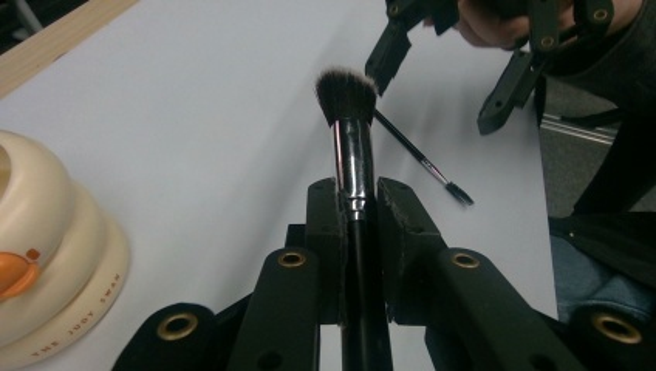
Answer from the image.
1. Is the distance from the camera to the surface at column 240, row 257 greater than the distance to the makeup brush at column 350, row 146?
yes
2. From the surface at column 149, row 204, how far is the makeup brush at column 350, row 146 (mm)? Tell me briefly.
Around 218 mm.
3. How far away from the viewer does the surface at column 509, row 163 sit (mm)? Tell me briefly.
The camera is 305 mm from the surface at column 509, row 163.
